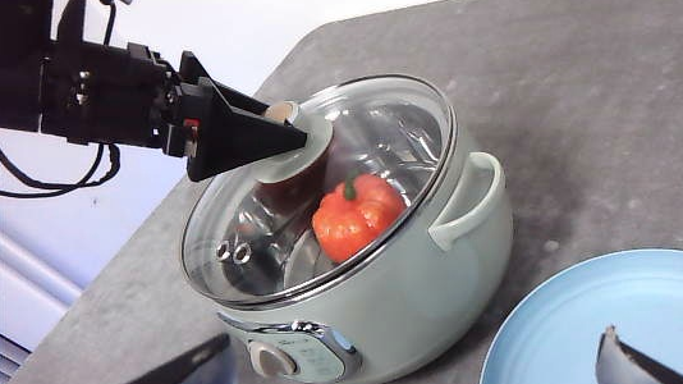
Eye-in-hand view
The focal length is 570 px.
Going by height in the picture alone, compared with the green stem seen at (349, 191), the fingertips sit lower.
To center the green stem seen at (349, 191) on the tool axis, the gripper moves 54mm to the left and 62mm down.
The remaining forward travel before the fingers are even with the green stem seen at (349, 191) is 335mm.
